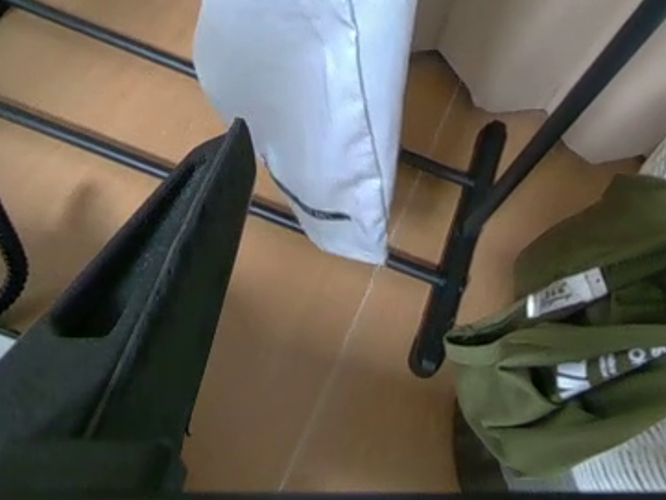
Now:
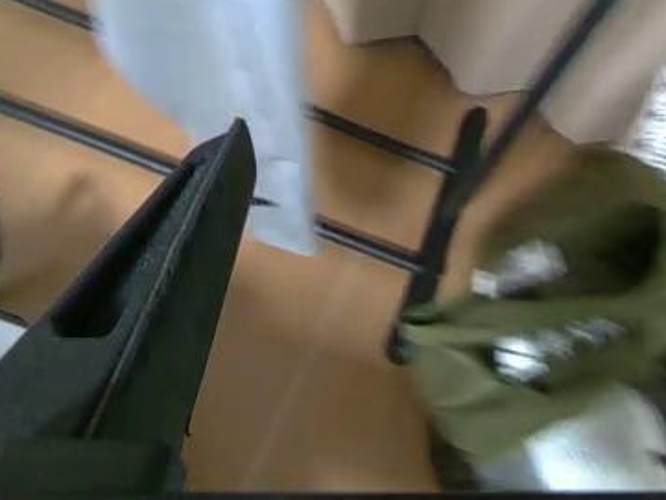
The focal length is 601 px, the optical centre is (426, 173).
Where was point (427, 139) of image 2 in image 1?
[447, 154]
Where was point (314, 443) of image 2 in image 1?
[341, 457]
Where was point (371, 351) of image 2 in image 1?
[396, 365]
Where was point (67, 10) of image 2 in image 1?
[93, 26]
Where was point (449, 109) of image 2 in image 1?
[466, 124]
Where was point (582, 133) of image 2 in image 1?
[598, 153]
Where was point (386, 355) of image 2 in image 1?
[410, 368]
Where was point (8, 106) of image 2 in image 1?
[37, 122]
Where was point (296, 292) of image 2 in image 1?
[321, 307]
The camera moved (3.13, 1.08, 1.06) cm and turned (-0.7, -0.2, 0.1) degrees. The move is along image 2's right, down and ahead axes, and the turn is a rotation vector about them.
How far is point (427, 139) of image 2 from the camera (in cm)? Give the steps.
Match in image 1: (447, 154)
Lens distortion: small
Corrected for the turn = (447, 154) rotated by (0.7, 0.2, -0.1) degrees = (449, 147)
Disparity in x = 449 - 427 = 22 px
Pixels from centre = 449 - 426 = 23 px
Depth = (focal length * move right - pixels from centre * move ahead) / disparity = (601 * 3.13 - 23 * 1.06) / 22 = (1881.13 - 24.38) / 22 = 1856.75 / 22 = 84.4 cm
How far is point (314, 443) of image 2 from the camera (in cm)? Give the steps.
Match in image 1: (341, 457)
Lens distortion: small
Corrected for the turn = (341, 457) rotated by (0.7, 0.2, -0.1) degrees = (344, 448)
Disparity in x = 344 - 314 = 30 px
Pixels from centre = 344 - 426 = -82 px
Depth = (focal length * move right - pixels from centre * move ahead) / disparity = (601 * 3.13 - (-82) * 1.06) / 30 = (1881.13 - (-86.92)) / 30 = 1968.05 / 30 = 65.6 cm
